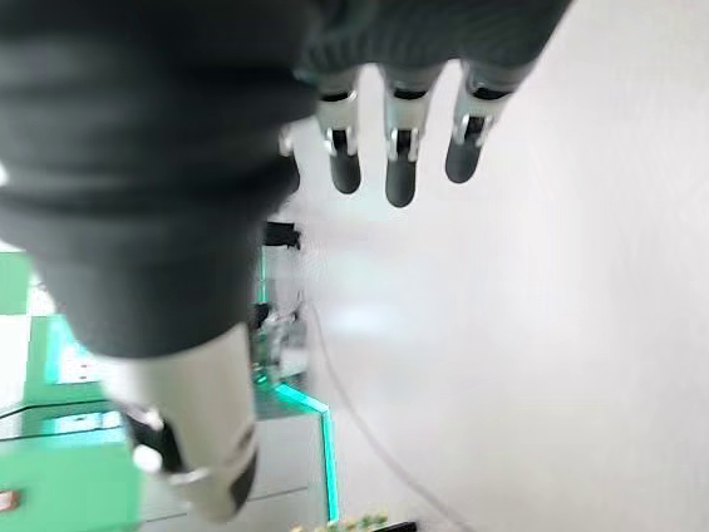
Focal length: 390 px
Query: What distance is the point at 9,177 from the camera at in inches?
Result: 2.4 inches
Query: Which is nearer in depth, the point at 87,497 or the point at 128,272?
Result: The point at 128,272
Query: I wonder if the point at 121,398 is further away from the camera than the point at 600,197. (Y/N)
Result: N
Query: Is the point at 143,289 nearer the camera than the point at 52,488, or is it the reverse?
Result: The point at 143,289
Query: If you measured straight from the point at 9,177 to the point at 143,289 with a ruler, what would you get in inches?
Result: 1.0 inches
